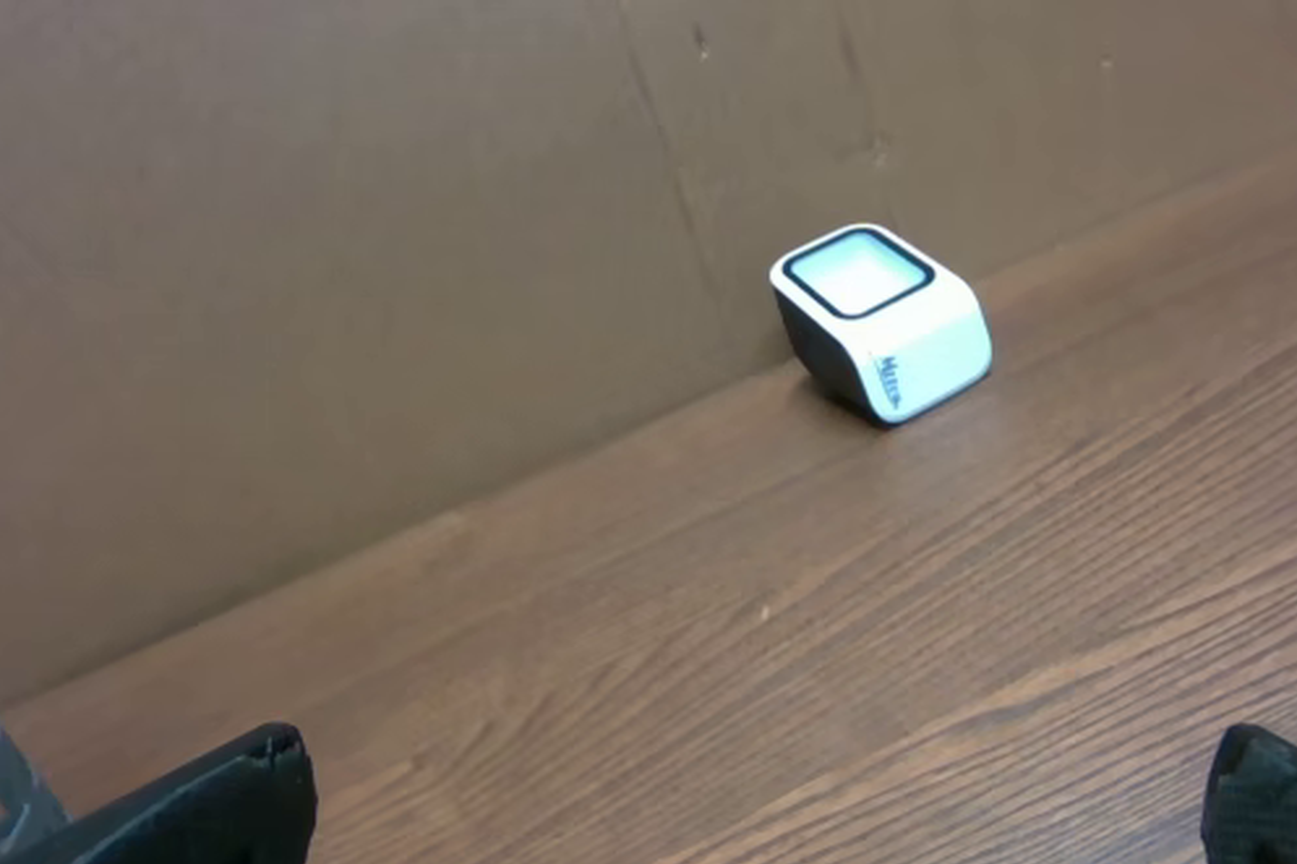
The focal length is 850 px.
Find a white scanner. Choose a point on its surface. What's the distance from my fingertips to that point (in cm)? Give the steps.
Where the fingertips would meet: pixel (735, 772), depth ≈ 9.5 cm
White scanner: pixel (880, 324), depth ≈ 49.3 cm
Forward = object depth - fingertip depth = 49.3 - 9.5 = 39.8 cm
Right of the fingertips ≈ 8.0 cm
Down from the fingertips ≈ -11.9 cm
Distance = √(forward² + right² + down²) = √(39.8² + 8.0² + (-11.9)²) = 42.3 cm
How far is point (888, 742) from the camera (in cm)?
31.1
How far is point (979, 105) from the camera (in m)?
0.621
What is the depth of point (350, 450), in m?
0.598
